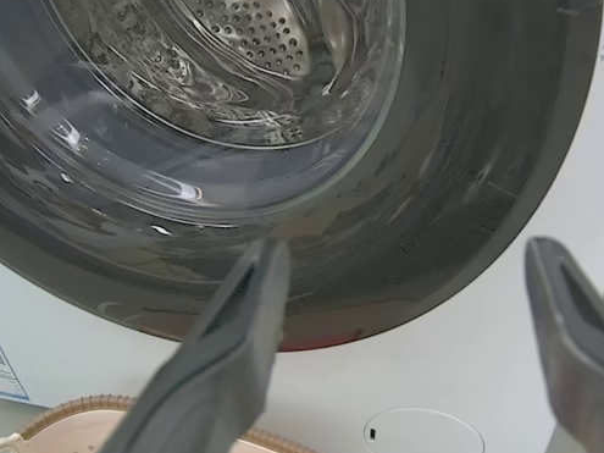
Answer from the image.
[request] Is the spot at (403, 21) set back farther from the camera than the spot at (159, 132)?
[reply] No.
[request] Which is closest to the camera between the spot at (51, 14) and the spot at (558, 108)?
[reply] The spot at (558, 108).
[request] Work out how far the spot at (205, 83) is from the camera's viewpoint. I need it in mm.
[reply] 445 mm.
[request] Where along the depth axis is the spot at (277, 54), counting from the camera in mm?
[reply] 420 mm.
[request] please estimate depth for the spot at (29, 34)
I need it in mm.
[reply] 442 mm.
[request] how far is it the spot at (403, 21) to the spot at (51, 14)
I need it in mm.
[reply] 255 mm.
